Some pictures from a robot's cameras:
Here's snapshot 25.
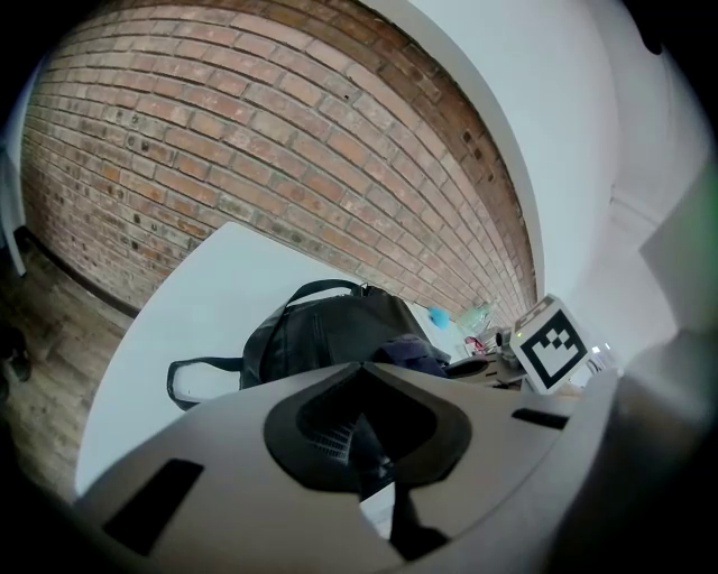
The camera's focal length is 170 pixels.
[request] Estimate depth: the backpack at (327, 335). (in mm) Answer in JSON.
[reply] {"result_mm": 229}
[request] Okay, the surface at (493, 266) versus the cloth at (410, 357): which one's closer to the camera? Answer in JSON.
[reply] {"result": "cloth at (410, 357)"}
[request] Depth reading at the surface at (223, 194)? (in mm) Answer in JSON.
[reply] {"result_mm": 364}
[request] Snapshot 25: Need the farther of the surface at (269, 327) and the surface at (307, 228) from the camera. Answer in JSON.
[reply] {"result": "surface at (307, 228)"}
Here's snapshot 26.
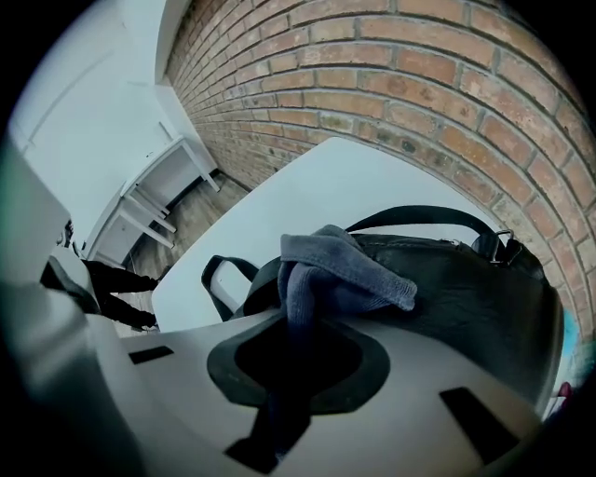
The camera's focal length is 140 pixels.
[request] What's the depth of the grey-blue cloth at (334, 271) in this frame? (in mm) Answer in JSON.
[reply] {"result_mm": 99}
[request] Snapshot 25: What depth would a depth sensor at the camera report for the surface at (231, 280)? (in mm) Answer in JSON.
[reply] {"result_mm": 283}
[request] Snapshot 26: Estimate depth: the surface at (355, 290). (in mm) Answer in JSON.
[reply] {"result_mm": 96}
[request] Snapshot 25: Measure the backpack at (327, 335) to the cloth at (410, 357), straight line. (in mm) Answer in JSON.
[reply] {"result_mm": 118}
